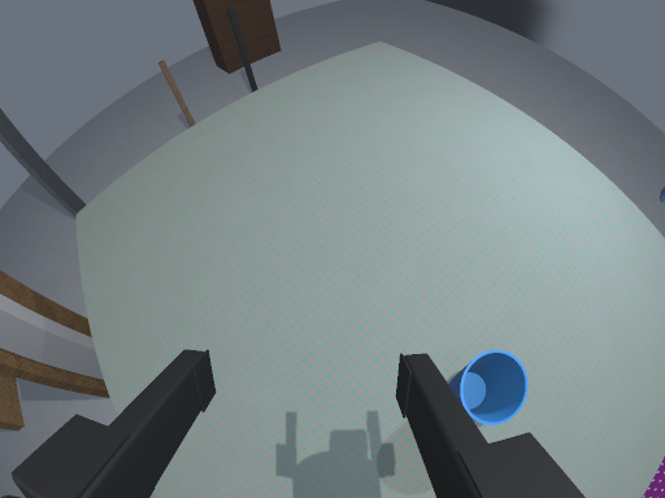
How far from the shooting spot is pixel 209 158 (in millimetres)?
551

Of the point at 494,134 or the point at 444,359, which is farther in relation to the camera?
the point at 494,134

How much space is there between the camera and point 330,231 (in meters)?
0.435

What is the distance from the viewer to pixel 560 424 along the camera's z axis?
25.8cm

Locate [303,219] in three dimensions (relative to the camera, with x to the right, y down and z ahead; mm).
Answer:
(-45, -45, 450)

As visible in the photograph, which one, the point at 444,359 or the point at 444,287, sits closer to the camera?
the point at 444,359

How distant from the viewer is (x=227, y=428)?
30.9cm

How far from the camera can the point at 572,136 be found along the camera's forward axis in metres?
1.750

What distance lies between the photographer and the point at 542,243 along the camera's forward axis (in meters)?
0.388

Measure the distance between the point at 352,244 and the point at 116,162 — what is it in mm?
2738

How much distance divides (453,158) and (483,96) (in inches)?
10.68

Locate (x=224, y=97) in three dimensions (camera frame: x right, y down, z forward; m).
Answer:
(-0.992, -1.384, 2.334)

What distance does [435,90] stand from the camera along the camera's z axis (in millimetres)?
602

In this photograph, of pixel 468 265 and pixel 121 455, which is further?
pixel 468 265

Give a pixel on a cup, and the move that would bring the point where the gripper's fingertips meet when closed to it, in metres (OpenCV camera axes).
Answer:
(491, 387), offset (0.200, 0.115, 0.184)

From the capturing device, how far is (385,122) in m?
0.549

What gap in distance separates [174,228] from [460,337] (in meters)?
0.484

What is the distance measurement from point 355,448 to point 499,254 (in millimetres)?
328
